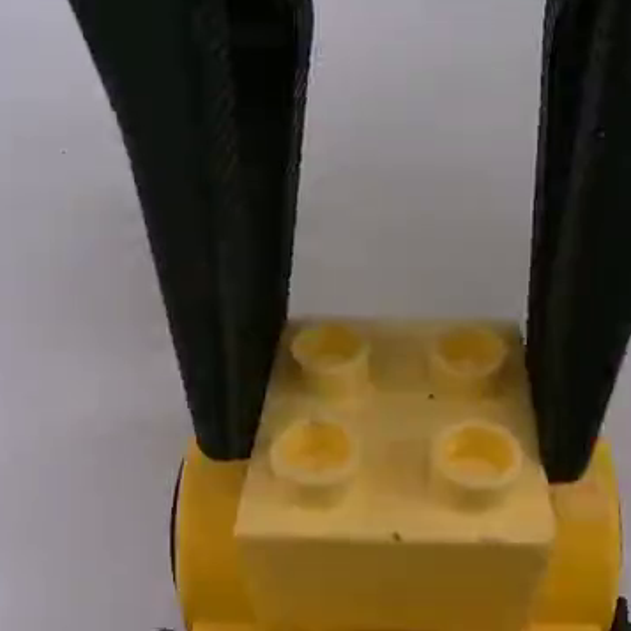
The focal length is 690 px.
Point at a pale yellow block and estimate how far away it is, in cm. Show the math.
Position in the image: (396, 561)
Edge pixels: (247, 477), (547, 480)
Apparent size = sqrt((547 - 247)**2 + (480 - 477)**2) = 300 px
Actual size ~ 3.1 cm
Depth = focal length * actual size / apparent size = 690 * 3.1 / 300 = 7.1 cm
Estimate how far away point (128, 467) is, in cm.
12.5
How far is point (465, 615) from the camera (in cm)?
7.6
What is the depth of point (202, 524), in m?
0.08
